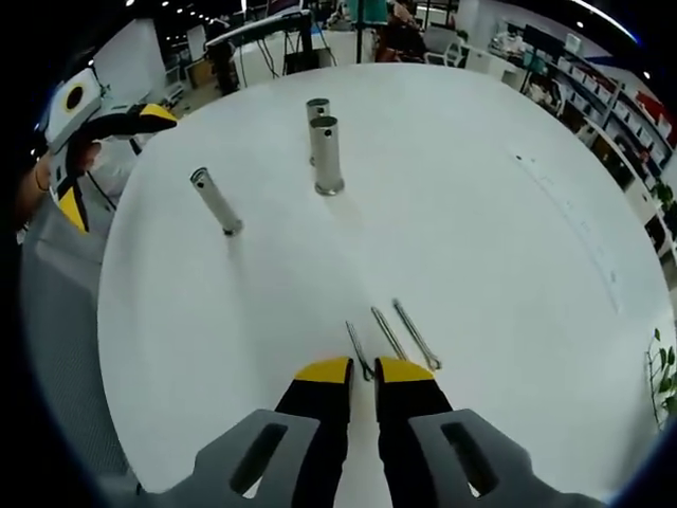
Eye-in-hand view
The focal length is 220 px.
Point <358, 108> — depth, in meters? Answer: 0.27 m
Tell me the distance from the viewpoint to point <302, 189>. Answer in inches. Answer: 7 in
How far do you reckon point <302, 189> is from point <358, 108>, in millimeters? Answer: 182 mm
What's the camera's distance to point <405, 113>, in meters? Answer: 0.26 m
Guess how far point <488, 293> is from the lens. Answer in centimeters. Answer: 14 cm
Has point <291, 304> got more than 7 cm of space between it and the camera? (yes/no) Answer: yes
